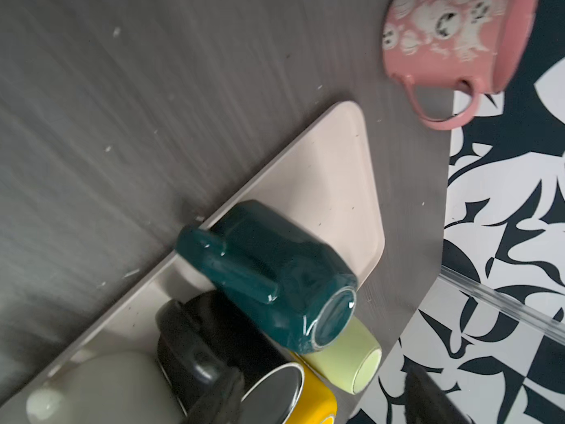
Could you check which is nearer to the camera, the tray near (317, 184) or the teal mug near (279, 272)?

teal mug

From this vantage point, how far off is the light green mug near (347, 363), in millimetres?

302

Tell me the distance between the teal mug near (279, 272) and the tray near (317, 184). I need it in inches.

5.6

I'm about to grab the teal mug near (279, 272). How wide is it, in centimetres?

6.9

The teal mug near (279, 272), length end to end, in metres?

0.123

